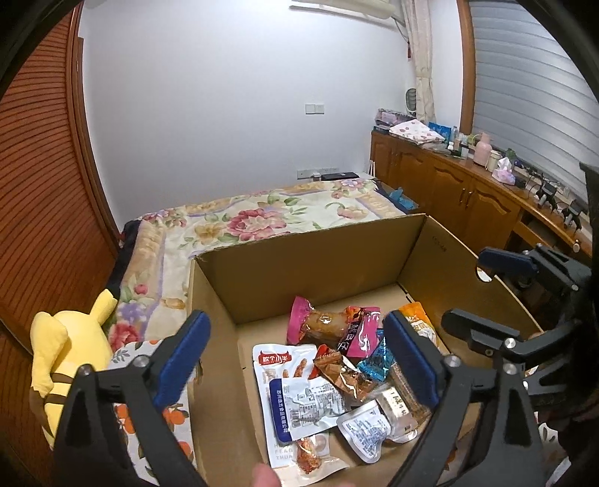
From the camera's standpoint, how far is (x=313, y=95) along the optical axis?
5.304ft

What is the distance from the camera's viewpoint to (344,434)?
167 mm

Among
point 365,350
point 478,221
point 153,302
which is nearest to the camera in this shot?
point 365,350

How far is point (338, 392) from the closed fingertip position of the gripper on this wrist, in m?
0.133

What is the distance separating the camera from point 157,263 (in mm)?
731

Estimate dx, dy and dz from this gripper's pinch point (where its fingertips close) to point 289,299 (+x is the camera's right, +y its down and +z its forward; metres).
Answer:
(-0.010, 0.031, 0.165)

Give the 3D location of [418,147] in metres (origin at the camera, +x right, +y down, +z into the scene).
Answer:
(0.910, -0.761, 1.447)

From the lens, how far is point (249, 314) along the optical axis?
0.290 metres

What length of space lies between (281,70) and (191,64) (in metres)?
0.715

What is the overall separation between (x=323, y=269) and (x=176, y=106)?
5.930ft

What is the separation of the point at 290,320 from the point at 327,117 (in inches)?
77.06

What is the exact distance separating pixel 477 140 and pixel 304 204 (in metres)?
1.417

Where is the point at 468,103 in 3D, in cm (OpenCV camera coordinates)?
(134.9, -114.0, 115.6)

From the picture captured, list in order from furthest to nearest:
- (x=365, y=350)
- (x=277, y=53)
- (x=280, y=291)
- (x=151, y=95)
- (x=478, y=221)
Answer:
(x=277, y=53) → (x=151, y=95) → (x=478, y=221) → (x=280, y=291) → (x=365, y=350)

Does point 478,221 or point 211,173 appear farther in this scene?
point 211,173

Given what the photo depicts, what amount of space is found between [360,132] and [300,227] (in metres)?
1.471

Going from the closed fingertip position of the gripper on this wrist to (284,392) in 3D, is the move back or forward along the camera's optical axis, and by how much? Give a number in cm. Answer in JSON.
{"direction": "forward", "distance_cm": 5.8}

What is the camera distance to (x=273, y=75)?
4.684 feet

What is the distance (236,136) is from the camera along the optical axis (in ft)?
5.429

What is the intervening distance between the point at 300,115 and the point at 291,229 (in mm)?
1242

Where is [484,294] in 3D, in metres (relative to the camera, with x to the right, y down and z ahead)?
(0.215, 0.053, 0.197)

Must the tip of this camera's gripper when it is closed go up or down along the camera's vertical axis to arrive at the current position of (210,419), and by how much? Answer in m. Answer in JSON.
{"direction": "down", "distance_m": 0.081}

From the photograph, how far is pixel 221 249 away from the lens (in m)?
0.228

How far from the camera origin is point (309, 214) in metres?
1.108

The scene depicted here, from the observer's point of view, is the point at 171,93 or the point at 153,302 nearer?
the point at 153,302

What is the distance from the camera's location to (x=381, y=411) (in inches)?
7.38

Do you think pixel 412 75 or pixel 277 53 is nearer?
pixel 277 53
